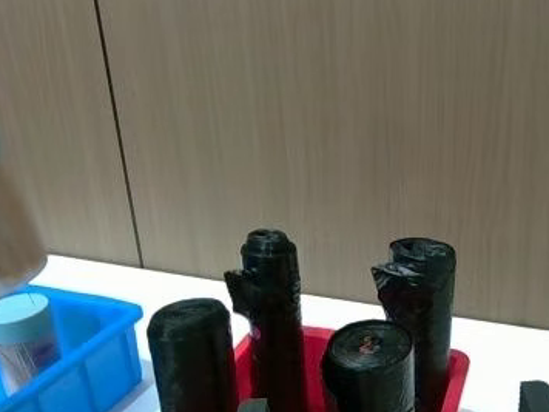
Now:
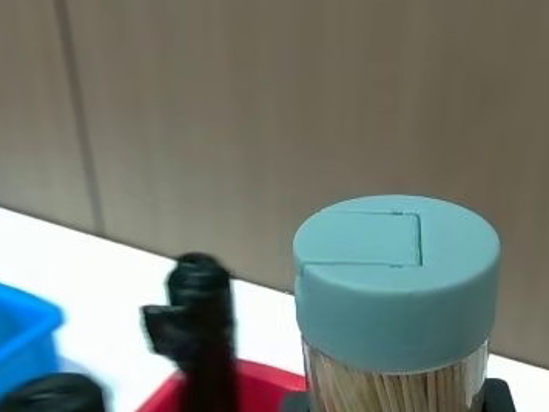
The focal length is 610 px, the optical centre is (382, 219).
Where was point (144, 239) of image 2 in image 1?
[183, 265]
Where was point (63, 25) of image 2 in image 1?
[109, 85]
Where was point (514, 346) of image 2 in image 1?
[511, 313]
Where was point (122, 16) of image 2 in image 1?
[162, 72]
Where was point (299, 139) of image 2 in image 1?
[319, 157]
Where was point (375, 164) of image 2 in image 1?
[385, 170]
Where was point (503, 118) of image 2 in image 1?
[486, 118]
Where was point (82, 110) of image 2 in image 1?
[126, 156]
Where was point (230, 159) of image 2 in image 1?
[259, 183]
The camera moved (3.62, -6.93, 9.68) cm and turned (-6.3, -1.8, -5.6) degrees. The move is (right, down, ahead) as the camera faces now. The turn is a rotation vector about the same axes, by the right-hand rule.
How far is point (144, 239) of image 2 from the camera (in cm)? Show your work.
Same point in image 1: (183, 265)
Lens distortion: small
Without the rotation = (183, 265) rotated by (6.3, 1.8, 5.6) degrees = (204, 179)
Parallax in x = 204 - 144 = 60 px
Pixels from centre = 204 - 382 = -178 px
Depth = (focal length * move right - pixels from centre * move ahead) / parallax = (610 * 3.62 - (-178) * 9.68) / 60 = (2208.2 - (-1723.04)) / 60 = 3931.24 / 60 = 65.5 cm
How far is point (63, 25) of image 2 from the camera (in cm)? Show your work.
Same point in image 1: (109, 85)
Lens distortion: small
Without the rotation = (109, 85) rotated by (6.3, 1.8, 5.6) degrees = (141, -11)
Parallax in x = 141 - 63 = 78 px
Pixels from centre = 141 - 382 = -241 px
Depth = (focal length * move right - pixels from centre * move ahead) / parallax = (610 * 3.62 - (-241) * 9.68) / 78 = (2208.2 - (-2332.88)) / 78 = 4541.08 / 78 = 58.2 cm
